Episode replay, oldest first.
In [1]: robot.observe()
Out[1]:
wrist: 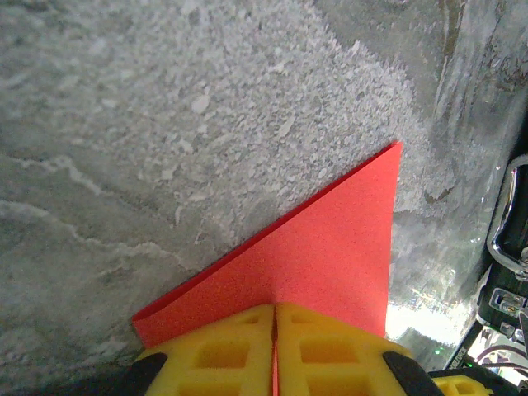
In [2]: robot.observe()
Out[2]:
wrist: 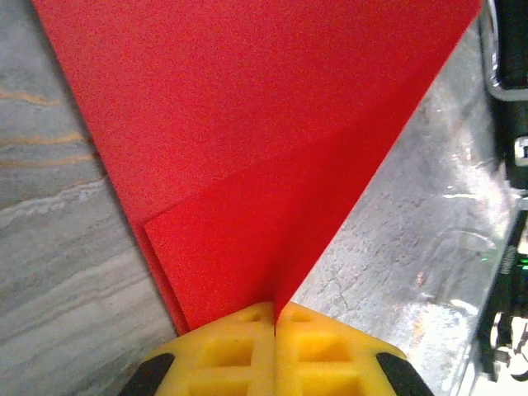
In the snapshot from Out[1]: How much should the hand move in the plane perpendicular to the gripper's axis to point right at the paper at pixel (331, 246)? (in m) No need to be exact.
right: 0.02m / up: 0.01m
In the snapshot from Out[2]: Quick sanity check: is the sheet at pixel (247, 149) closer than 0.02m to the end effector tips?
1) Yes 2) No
2)
